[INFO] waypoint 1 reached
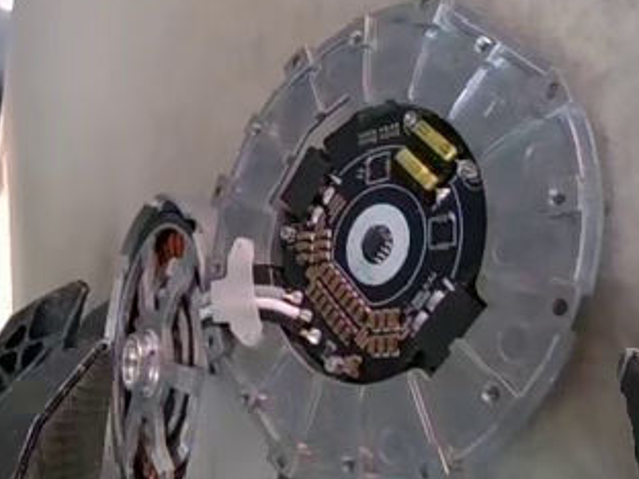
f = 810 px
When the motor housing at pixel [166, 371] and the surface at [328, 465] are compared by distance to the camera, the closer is the surface at [328, 465].
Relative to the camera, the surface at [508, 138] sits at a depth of 13 cm.
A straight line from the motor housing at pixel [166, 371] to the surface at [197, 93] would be 11 cm long.
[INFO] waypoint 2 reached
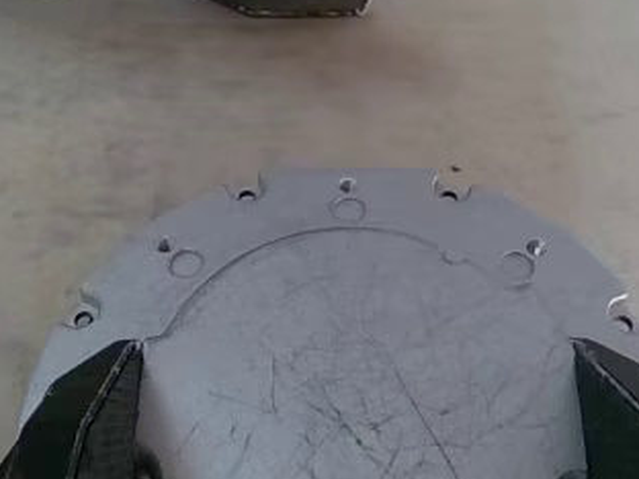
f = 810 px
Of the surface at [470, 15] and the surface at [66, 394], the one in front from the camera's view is the surface at [66, 394].
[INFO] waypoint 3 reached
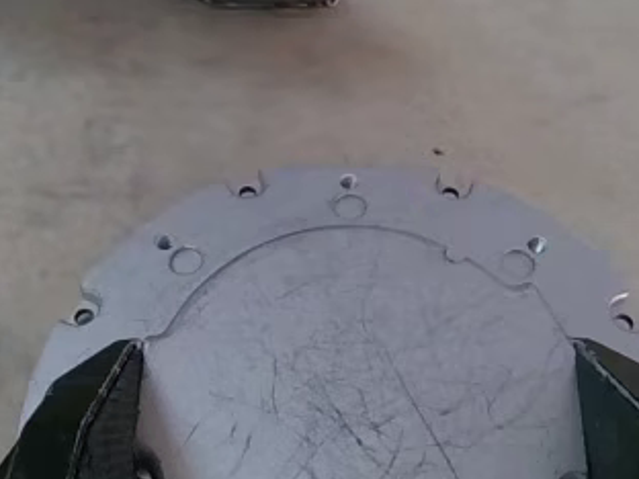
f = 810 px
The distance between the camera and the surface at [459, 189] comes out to 12 cm.
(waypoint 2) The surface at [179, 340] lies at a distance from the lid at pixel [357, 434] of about 3 cm.
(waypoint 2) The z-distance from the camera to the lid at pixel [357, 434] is 10 cm.
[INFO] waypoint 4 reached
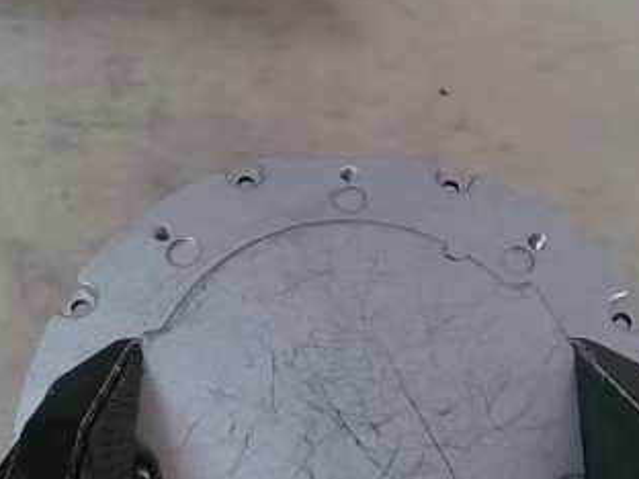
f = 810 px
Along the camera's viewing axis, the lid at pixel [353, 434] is 10 cm out.
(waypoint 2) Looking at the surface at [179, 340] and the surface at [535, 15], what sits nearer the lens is the surface at [179, 340].
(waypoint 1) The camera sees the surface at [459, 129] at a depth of 14 cm.
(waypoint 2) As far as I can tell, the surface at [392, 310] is 11 cm from the camera.
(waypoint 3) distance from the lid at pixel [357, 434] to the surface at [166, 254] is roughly 4 cm
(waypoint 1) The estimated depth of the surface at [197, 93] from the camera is 27 cm.
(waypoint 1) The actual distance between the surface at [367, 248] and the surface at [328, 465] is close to 4 cm.
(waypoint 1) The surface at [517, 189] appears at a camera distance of 12 cm.
